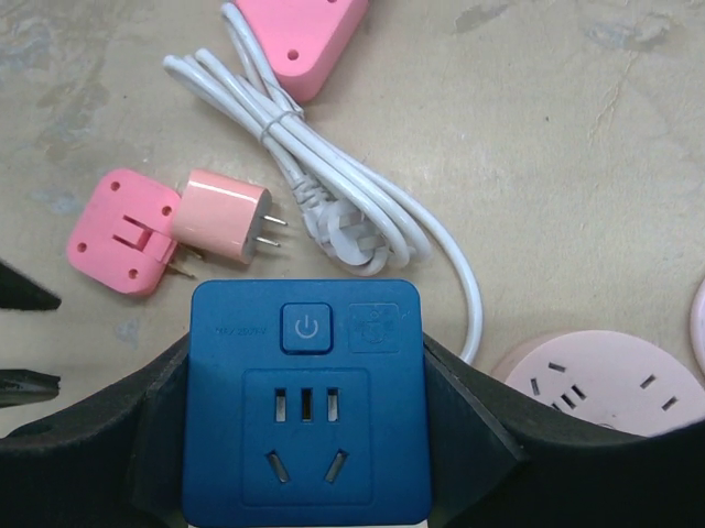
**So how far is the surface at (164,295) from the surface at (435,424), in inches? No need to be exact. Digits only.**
8

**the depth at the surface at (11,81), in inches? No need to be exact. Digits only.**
12

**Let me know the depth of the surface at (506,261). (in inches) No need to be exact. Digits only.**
11

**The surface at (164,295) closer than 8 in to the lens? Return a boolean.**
false

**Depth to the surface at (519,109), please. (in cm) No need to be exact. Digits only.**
28

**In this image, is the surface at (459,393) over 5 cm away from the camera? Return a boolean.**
true

